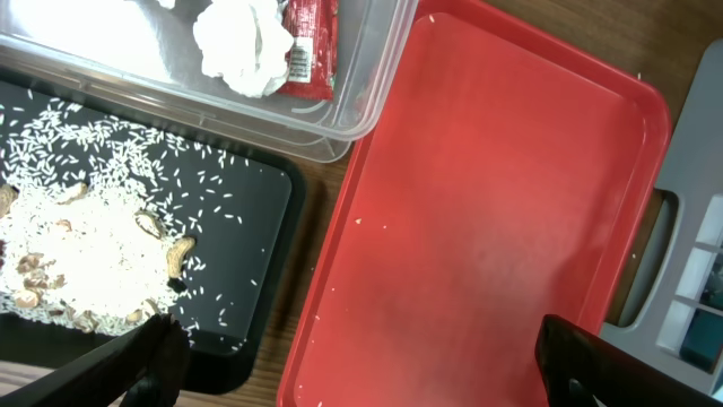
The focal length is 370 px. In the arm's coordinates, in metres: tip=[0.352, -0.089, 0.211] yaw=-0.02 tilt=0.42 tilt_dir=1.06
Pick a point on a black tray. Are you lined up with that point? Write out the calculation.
Black tray: at (242, 250)
Spot straight below the gripper: (306, 221)
Gap right in the picture ~ -0.054 m
Gap up in the picture ~ -0.023 m
Picture right, in the arm's axes = (cos(yaw), sin(yaw)) = (cos(-0.02), sin(-0.02)) = (1.000, -0.020)
Picture up, in the arm's axes = (-sin(yaw), cos(yaw)) = (0.020, 1.000)
Move = gap right * picture right + gap up * picture up = -0.054 * (1.000, -0.020) + (-0.023) * (0.020, 1.000) = (-0.054, -0.022) m
Target = tip + move = (0.352, -0.089) + (-0.054, -0.022) = (0.298, -0.111) m
Length of the move = sqrt((-0.054)**2 + (-0.022)**2) = 0.058 m
Lined up (within 0.02 m)? 0.058 >= 0.02, so no
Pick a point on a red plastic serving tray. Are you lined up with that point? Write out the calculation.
Red plastic serving tray: at (505, 164)
Spot straight below the gripper: (306, 221)
Gap right in the picture ~ 0.184 m
Gap up in the picture ~ 0.051 m
Picture right, in the arm's axes = (cos(yaw), sin(yaw)) = (cos(-0.02), sin(-0.02)) = (1.000, -0.020)
Picture up, in the arm's axes = (-sin(yaw), cos(yaw)) = (0.020, 1.000)
Move = gap right * picture right + gap up * picture up = 0.184 * (1.000, -0.020) + 0.051 * (0.020, 1.000) = (0.185, 0.047) m
Target = tip + move = (0.352, -0.089) + (0.185, 0.047) = (0.537, -0.042) m
Length of the move = sqrt(0.185**2 + 0.047**2) = 0.191 m
Lined up (within 0.02 m)? 0.191 >= 0.02, so no
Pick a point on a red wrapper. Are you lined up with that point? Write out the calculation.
Red wrapper: at (310, 20)
Spot straight below the gripper: (306, 221)
Gap right in the picture ~ 0.001 m
Gap up in the picture ~ 0.155 m
Picture right, in the arm's axes = (cos(yaw), sin(yaw)) = (cos(-0.02), sin(-0.02)) = (1.000, -0.020)
Picture up, in the arm's axes = (-sin(yaw), cos(yaw)) = (0.020, 1.000)
Move = gap right * picture right + gap up * picture up = 0.001 * (1.000, -0.020) + 0.155 * (0.020, 1.000) = (0.004, 0.155) m
Target = tip + move = (0.352, -0.089) + (0.004, 0.155) = (0.356, 0.066) m
Length of the move = sqrt(0.004**2 + 0.155**2) = 0.155 m
Lined up (within 0.02 m)? 0.155 >= 0.02, so no
